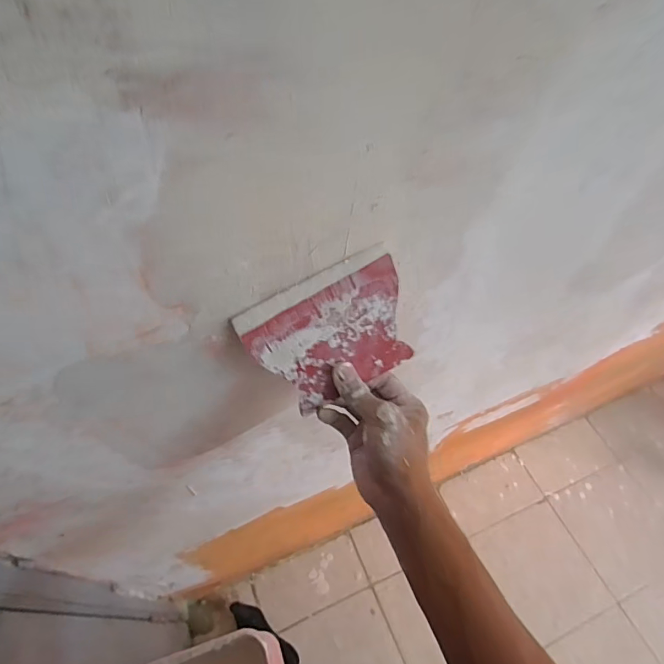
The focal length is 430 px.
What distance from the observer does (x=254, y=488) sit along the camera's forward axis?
618mm

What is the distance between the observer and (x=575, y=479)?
133.5 centimetres

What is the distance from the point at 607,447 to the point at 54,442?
1.562 meters

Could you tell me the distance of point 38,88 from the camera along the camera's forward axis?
0.524 feet

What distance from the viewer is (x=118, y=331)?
27.4cm

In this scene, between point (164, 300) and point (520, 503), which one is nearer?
point (164, 300)

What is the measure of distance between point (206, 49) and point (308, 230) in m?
0.118

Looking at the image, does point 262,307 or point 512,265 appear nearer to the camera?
point 262,307

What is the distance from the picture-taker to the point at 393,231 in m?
0.310

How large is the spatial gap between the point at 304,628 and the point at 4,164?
1.248 metres

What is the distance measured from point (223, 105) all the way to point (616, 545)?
5.030 ft

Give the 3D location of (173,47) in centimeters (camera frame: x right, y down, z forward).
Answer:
(-6.1, -11.0, 16.8)

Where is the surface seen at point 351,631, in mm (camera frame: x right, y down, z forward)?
(50, 767, 1114)

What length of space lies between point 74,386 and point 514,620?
0.356m

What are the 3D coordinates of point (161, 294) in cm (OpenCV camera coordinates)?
(-10.5, -2.3, 26.7)

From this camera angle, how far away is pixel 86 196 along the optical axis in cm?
19.9

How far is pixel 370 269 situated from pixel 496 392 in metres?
0.536

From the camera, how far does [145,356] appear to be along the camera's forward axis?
0.304 m

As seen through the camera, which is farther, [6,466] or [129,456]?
[129,456]

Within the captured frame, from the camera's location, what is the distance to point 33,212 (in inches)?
7.72

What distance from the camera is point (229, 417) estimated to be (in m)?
0.430

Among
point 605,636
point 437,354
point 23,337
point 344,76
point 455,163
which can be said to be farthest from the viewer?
point 605,636

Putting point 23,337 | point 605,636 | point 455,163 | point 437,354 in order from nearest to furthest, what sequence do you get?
1. point 23,337
2. point 455,163
3. point 437,354
4. point 605,636
